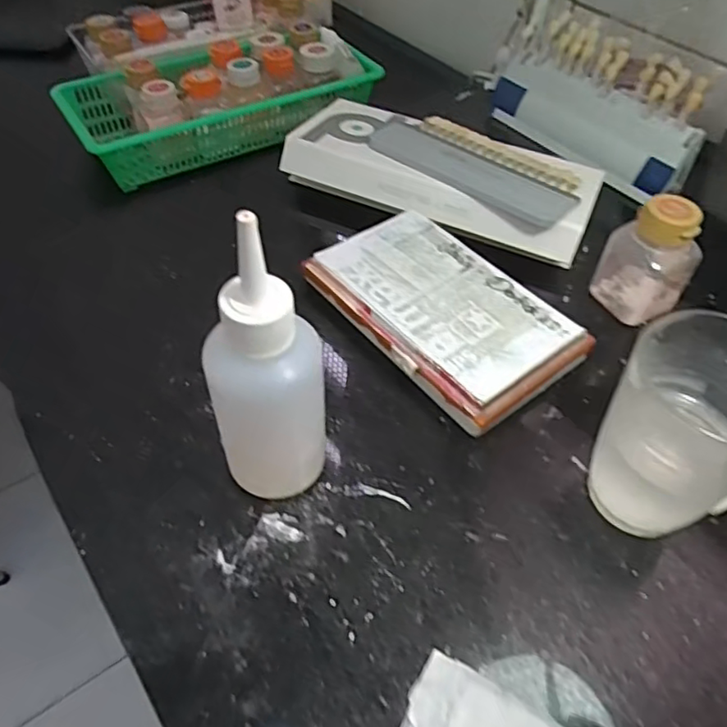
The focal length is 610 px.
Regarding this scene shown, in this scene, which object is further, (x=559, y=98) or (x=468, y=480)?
(x=559, y=98)

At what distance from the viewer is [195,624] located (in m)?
0.25

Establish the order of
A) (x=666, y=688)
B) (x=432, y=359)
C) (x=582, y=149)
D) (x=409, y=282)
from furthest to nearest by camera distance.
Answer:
(x=582, y=149), (x=409, y=282), (x=432, y=359), (x=666, y=688)

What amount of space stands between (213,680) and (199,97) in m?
0.51

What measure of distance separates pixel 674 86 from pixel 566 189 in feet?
0.38

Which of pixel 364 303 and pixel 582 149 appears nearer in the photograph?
pixel 364 303

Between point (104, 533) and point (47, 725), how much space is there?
87.6 centimetres

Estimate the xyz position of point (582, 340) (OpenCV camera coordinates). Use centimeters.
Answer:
(12.3, -1.3, 34.1)

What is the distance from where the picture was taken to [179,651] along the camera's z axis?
243 mm

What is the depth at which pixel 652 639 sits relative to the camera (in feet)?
0.84

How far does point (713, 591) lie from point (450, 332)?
0.569 feet

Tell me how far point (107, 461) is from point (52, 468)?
0.03 meters

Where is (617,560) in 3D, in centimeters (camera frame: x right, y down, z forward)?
(11.6, 9.0, 27.7)

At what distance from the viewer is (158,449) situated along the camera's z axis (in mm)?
307

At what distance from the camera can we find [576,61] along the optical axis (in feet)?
1.57

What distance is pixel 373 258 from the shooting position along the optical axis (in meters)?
0.37

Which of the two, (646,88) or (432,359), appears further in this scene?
(646,88)

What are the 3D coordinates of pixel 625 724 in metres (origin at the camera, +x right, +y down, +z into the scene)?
(0.101, 0.140, 0.234)

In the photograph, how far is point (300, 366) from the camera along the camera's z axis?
0.787 ft

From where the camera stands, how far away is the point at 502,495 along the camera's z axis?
295mm

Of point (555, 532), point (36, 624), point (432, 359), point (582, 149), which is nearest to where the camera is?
point (555, 532)

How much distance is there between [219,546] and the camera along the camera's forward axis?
0.899ft

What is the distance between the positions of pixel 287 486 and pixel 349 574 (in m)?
0.05
